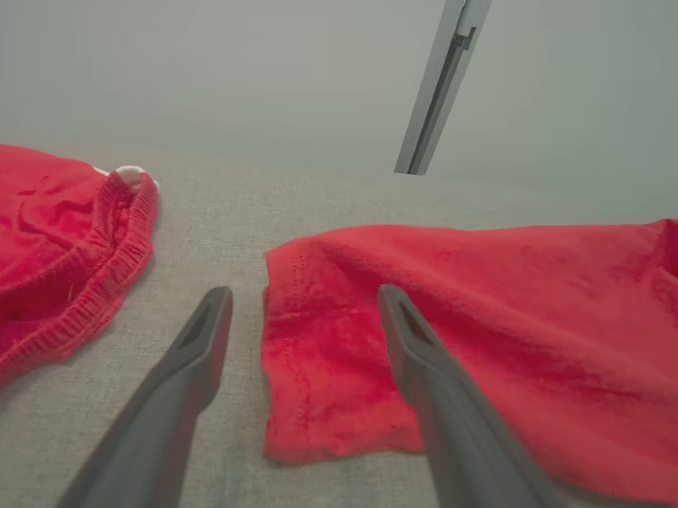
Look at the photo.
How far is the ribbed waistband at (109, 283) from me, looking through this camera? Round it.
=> I'd say 7 inches.
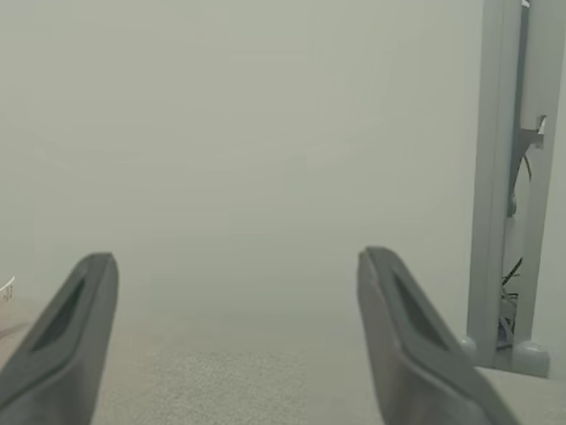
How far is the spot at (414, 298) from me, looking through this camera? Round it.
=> I'd say 4 inches.
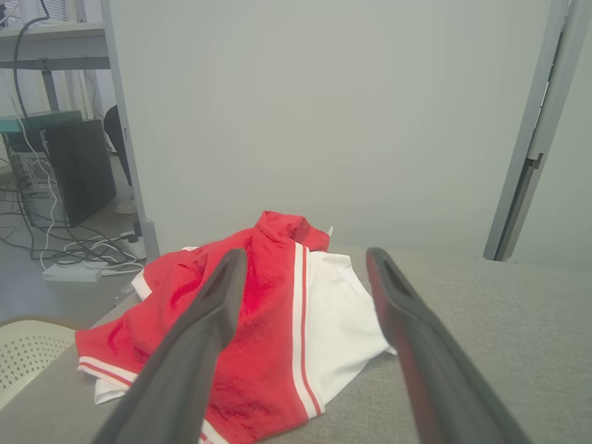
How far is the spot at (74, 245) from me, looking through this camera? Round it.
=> I'd say 58 inches.
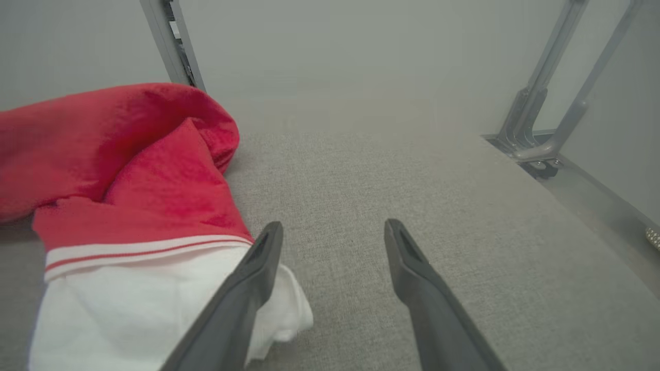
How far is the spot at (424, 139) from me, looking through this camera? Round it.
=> I'd say 11 inches.
